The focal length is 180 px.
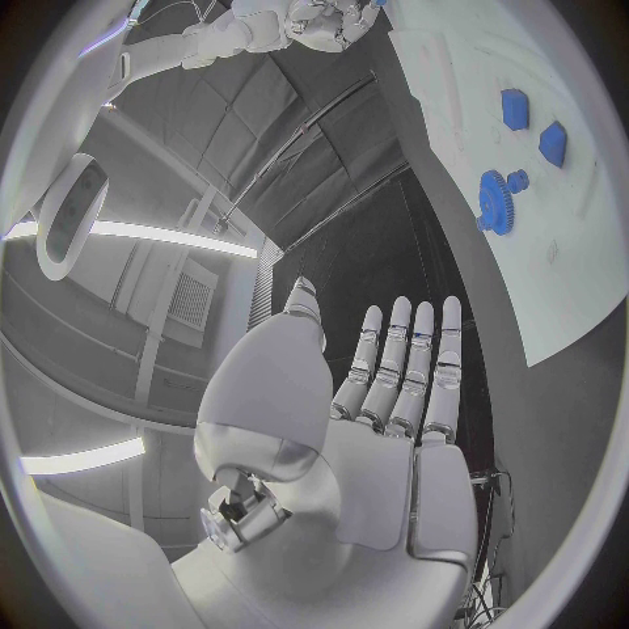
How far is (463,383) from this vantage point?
1.637 ft

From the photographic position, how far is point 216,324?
1.876 metres

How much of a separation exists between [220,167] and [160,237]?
2.319ft

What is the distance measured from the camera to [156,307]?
4.273ft

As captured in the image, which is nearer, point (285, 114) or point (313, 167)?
point (285, 114)

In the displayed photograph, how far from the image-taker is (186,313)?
1.579 meters

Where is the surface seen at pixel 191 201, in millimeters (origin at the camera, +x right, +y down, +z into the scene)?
(-1694, -1230, 1900)

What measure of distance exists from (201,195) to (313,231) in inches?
79.43

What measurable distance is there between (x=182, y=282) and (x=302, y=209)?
1422mm

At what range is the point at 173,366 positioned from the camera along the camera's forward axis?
1.449 meters

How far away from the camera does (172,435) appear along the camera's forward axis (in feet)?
4.352

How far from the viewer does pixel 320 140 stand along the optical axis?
877 millimetres

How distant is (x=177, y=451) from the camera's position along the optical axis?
1327 millimetres

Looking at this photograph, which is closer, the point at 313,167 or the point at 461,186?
the point at 461,186

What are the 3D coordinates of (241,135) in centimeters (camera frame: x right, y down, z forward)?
(-45.7, -86.7, 82.6)

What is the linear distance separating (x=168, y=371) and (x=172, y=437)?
0.559 m

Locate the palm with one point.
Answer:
(380,419)

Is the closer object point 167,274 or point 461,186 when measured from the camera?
point 461,186
